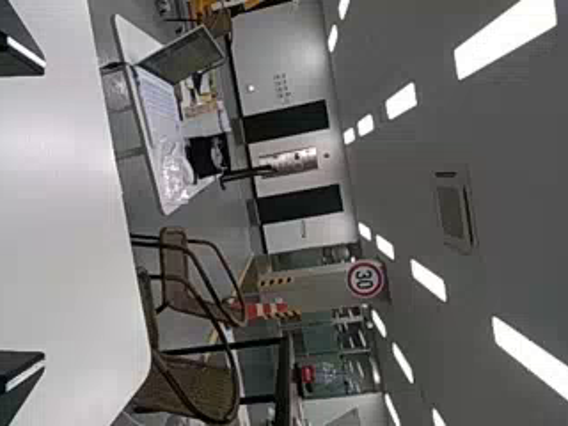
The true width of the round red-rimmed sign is 0.42 m.
